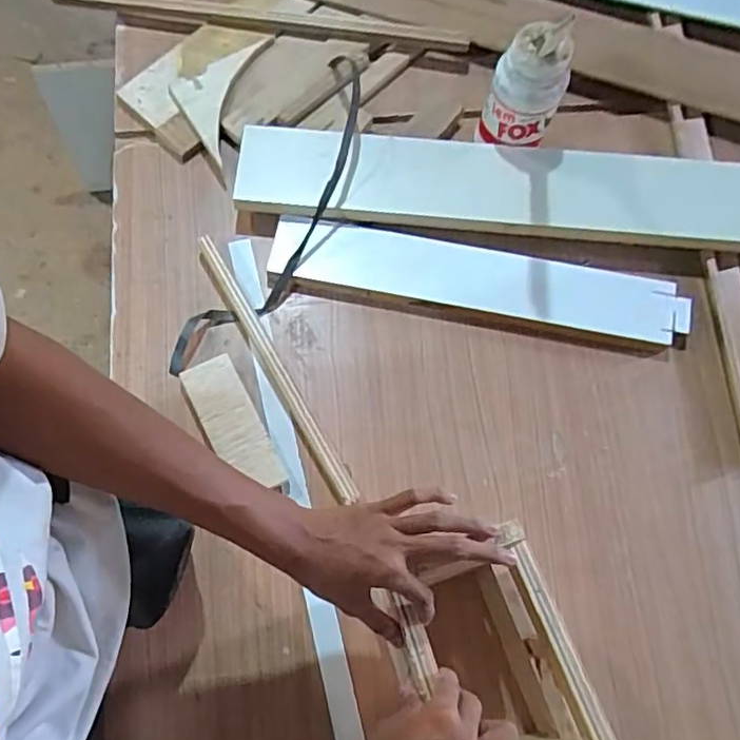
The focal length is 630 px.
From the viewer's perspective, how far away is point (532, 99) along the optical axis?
775 millimetres

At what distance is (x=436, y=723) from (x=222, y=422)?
0.38 m

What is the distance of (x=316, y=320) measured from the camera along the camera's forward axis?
2.448 ft

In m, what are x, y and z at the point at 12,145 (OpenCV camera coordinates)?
(-1.007, -0.610, 1.782)

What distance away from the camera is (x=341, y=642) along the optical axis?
0.59 meters

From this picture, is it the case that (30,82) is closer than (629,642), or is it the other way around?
(629,642)

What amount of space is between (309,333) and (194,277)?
15.4 cm

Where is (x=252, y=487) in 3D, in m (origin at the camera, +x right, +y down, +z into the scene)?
(-0.089, 0.089, 0.452)

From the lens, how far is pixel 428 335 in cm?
74.8

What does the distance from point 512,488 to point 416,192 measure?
1.172ft

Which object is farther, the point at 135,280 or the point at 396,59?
the point at 396,59

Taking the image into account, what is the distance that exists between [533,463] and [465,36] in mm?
555

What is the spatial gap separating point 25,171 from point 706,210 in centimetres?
165.7

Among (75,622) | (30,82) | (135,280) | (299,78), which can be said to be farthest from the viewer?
(30,82)

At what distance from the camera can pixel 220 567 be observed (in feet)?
1.98

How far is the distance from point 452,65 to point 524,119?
16.8 centimetres

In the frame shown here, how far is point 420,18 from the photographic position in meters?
0.92

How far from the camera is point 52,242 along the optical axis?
163.5 centimetres

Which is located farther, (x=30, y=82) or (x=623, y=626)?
(x=30, y=82)

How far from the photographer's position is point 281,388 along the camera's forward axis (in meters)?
0.69

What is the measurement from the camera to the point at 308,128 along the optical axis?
829 millimetres

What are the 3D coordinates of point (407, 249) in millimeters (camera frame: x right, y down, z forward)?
(37, -130, 773)

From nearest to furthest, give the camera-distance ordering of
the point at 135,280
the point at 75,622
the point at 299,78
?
1. the point at 75,622
2. the point at 135,280
3. the point at 299,78
